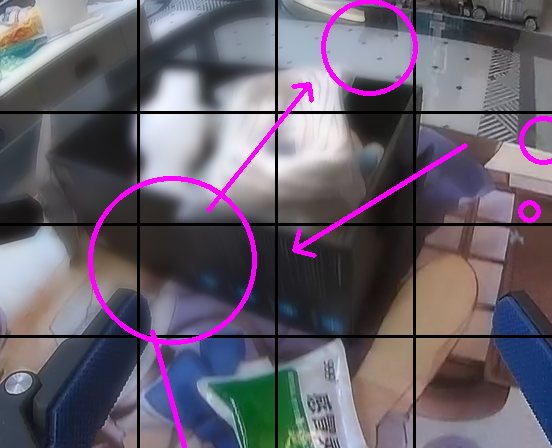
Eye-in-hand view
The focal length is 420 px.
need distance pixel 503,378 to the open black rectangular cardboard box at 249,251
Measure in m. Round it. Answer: 0.13m.
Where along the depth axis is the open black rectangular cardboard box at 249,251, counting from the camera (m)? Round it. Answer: 0.17m.
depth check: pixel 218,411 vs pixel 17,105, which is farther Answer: Pixel 17,105.
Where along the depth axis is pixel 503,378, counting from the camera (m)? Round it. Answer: 0.16m.
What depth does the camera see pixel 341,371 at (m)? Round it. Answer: 0.18m.
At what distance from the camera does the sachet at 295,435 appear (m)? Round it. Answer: 0.15m.
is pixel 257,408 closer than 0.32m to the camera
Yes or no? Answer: Yes.
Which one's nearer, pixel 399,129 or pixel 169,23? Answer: Pixel 399,129.
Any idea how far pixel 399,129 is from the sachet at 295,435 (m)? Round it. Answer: 0.14m.
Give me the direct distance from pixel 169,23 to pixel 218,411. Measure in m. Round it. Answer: 2.12m.
